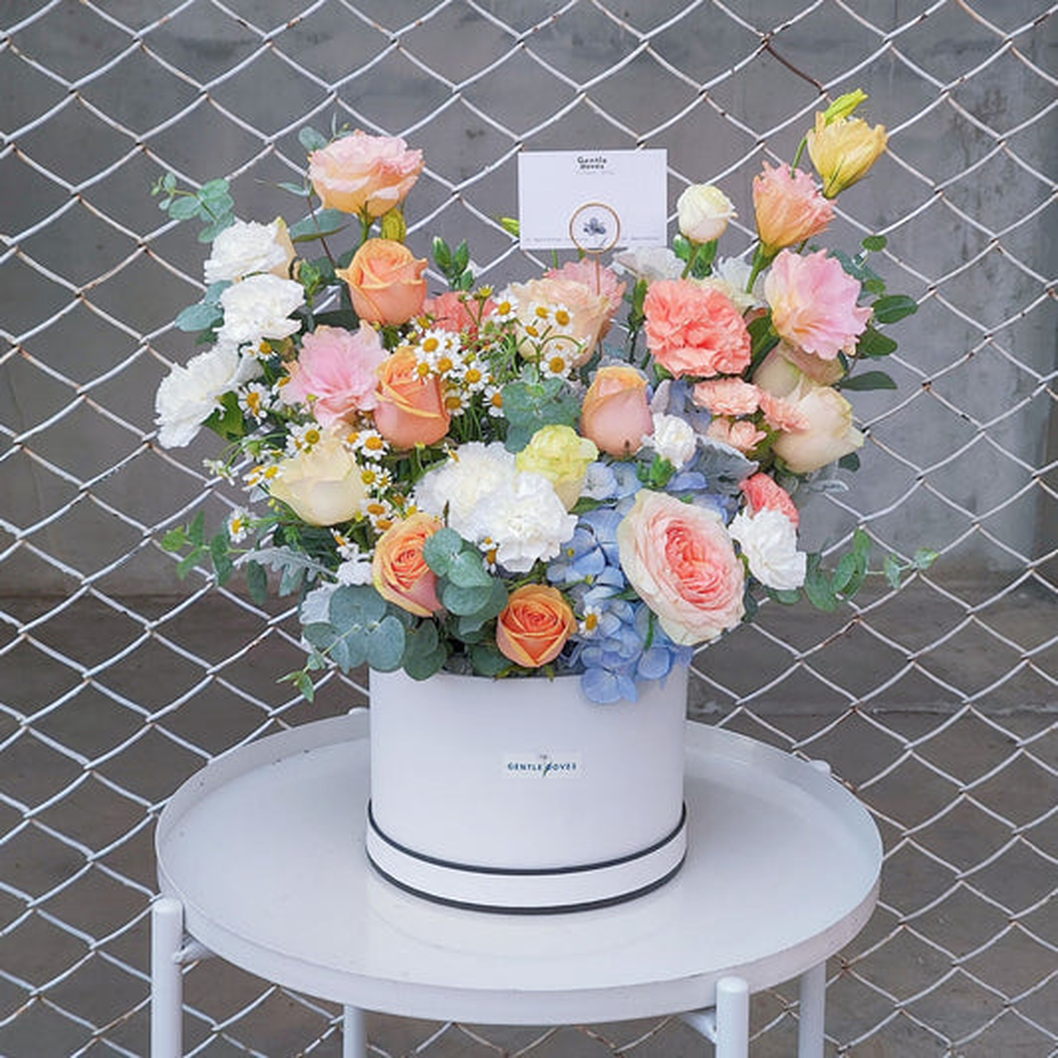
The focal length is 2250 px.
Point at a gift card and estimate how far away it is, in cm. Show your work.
Pixel: (592, 199)
Opposite edges: (519, 201), (665, 199)
Apparent span = √((665 − 519)² + (201 − 199)²) = 146 px
True span ≈ 9.3 cm
Distance = focal length × true span ÷ apparent span = 2250 × 9.3 ÷ 146 = 143.3 cm
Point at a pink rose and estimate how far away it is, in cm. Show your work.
Pixel: (681, 566)
Opposite edges: (640, 491), (719, 634)
Apparent span = √((719 − 640)² + (634 − 491)²) = 163 px
True span ≈ 9.1 cm
Distance = focal length × true span ÷ apparent span = 2250 × 9.1 ÷ 163 = 125.6 cm
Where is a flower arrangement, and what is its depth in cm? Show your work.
Pixel: (530, 421)
Opposite edges: (161, 439), (888, 386)
Apparent span = √((888 − 161)² + (439 − 386)²) = 729 px
True span ≈ 42.3 cm
Distance = focal length × true span ÷ apparent span = 2250 × 42.3 ÷ 729 = 130.6 cm
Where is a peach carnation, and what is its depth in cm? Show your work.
Pixel: (695, 330)
Opposite edges: (648, 296), (747, 366)
Apparent span = √((747 − 648)² + (366 − 296)²) = 121 px
True span ≈ 7.0 cm
Distance = focal length × true span ÷ apparent span = 2250 × 7.0 ÷ 121 = 130.2 cm
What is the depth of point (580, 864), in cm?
134.3
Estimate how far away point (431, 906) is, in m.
1.361
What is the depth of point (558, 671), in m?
1.306
